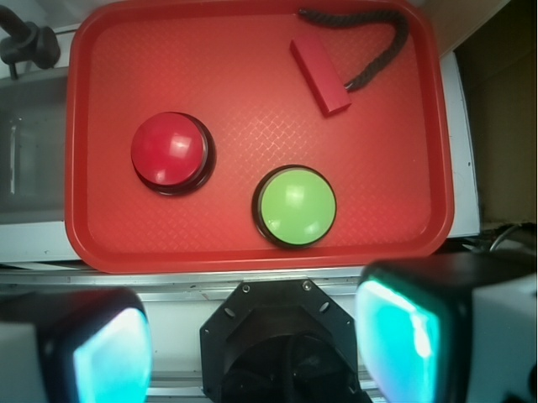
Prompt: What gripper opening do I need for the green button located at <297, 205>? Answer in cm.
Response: I'd put it at 8cm.

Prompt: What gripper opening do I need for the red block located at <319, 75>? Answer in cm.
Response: I'd put it at 3cm.

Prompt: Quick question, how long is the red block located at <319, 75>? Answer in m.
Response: Maybe 0.09m.

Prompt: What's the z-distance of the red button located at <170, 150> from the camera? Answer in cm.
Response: Around 26cm.

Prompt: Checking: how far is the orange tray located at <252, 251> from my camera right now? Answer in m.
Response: Close to 0.29m.

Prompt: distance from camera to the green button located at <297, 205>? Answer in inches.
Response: It's roughly 10in from the lens.

